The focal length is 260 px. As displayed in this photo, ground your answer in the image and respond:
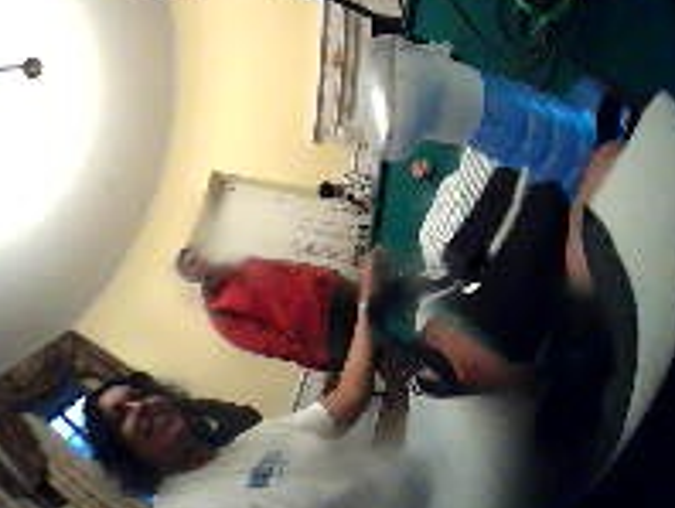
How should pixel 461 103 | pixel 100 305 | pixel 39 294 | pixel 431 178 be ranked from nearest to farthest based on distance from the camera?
pixel 461 103
pixel 431 178
pixel 39 294
pixel 100 305

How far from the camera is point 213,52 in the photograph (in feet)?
7.651

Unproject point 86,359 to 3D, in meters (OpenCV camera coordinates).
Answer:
(-2.417, 1.355, 1.953)

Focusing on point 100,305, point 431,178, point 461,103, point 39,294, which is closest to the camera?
point 461,103

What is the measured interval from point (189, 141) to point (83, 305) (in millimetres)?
2671

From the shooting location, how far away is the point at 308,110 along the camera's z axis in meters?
2.688

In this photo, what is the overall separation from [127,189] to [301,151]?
2.365 meters

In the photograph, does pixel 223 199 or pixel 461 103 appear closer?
pixel 461 103

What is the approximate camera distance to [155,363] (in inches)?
92.79

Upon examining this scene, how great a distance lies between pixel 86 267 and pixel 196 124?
2.416 m

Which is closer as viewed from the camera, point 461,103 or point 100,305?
point 461,103

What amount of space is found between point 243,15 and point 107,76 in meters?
1.850

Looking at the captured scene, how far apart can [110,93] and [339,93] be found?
8.994 feet

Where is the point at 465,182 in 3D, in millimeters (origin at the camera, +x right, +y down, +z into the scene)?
(178, -86, 350)

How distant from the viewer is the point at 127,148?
2429mm

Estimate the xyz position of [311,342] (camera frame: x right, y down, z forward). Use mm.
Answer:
(-101, 411, 1241)

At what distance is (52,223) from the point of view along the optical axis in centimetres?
176.0

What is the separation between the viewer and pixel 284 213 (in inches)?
132.85

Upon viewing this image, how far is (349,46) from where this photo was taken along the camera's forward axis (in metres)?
2.116

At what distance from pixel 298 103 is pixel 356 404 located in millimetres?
2889

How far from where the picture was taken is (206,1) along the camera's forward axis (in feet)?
6.337

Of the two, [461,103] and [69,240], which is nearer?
[461,103]

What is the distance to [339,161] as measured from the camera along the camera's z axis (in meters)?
2.990
